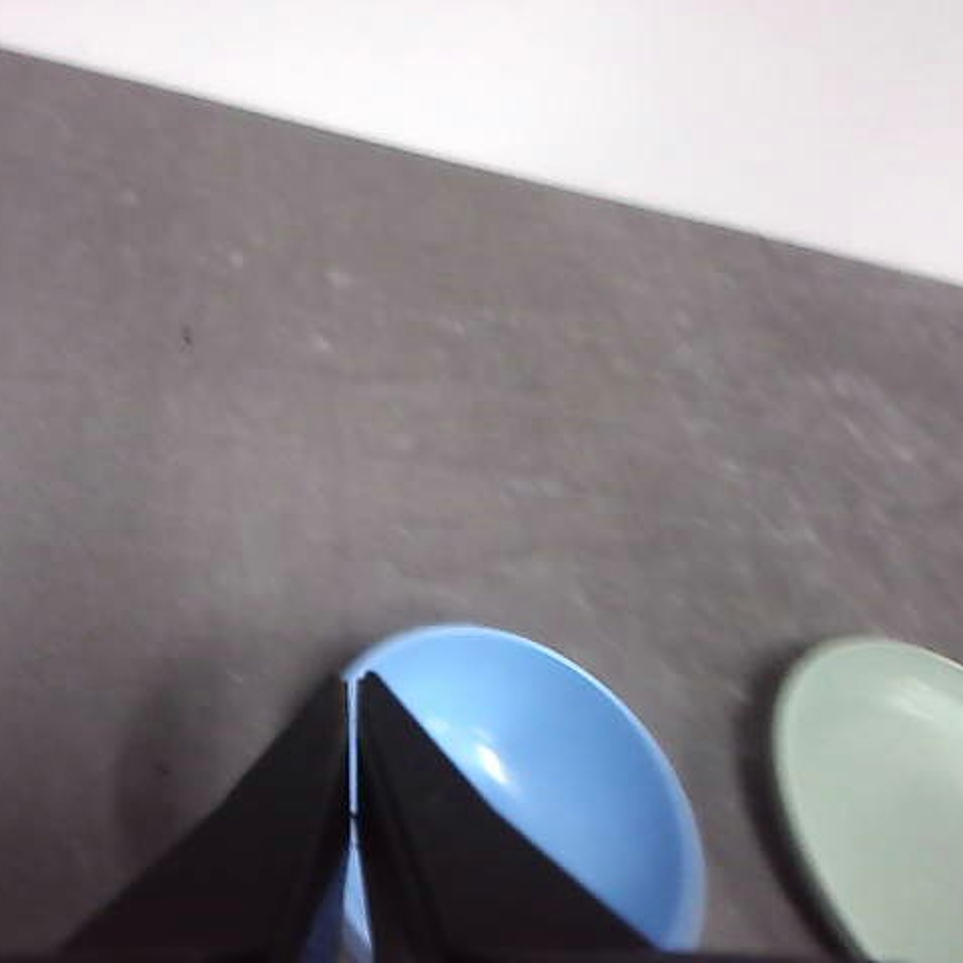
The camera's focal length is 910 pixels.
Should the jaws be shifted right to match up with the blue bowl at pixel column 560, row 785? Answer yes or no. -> yes
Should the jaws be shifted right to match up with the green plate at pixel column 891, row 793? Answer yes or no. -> yes
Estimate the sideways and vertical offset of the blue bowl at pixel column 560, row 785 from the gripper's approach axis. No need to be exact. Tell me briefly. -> Shift 8 centimeters to the right and 16 centimeters down.
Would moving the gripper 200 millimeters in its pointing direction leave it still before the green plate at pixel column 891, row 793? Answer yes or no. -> yes
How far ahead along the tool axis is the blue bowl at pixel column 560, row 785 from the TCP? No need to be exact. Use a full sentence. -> The remaining forward travel before the fingers are even with the blue bowl at pixel column 560, row 785 is 18 centimeters.
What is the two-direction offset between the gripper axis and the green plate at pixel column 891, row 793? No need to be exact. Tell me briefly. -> You'd move 24 centimeters to the right and 21 centimeters down.
